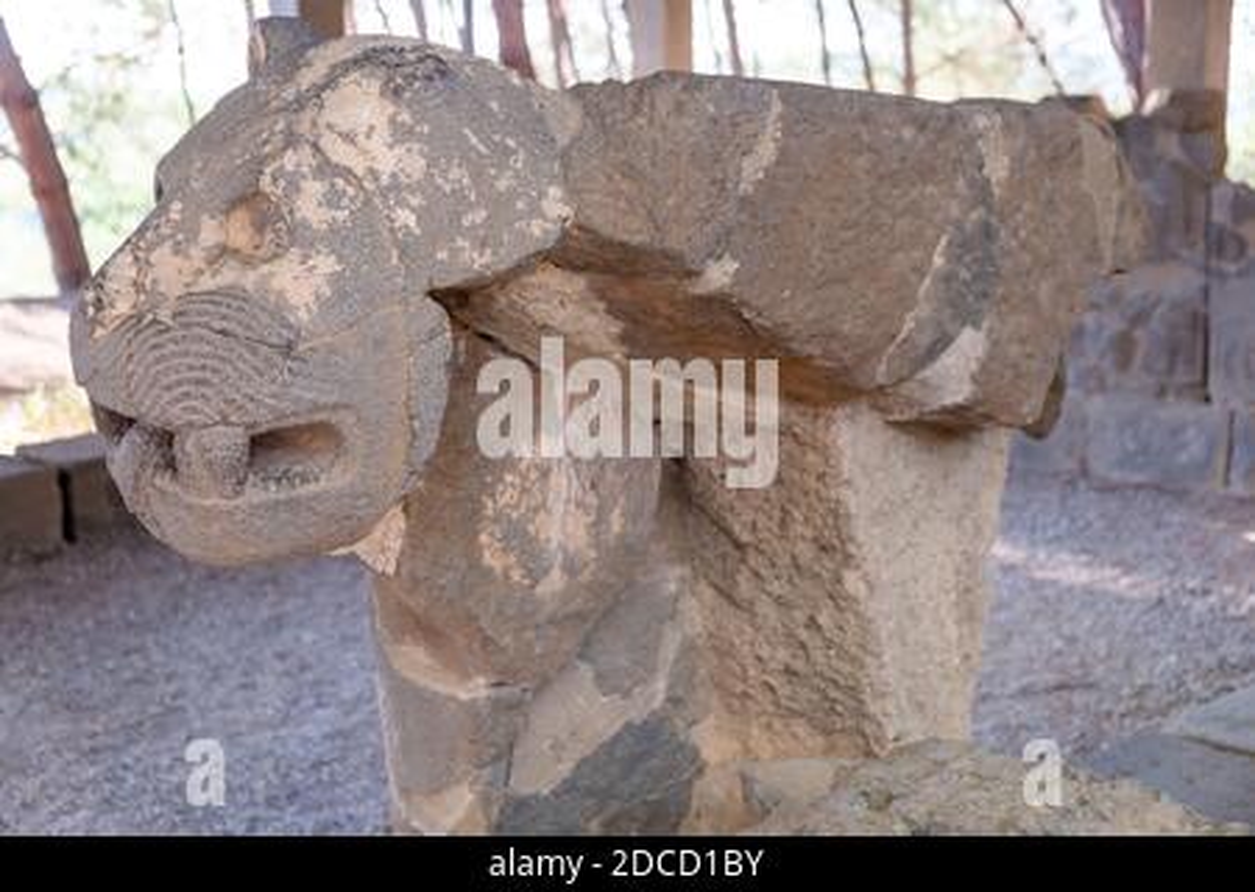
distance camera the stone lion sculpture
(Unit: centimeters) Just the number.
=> 272
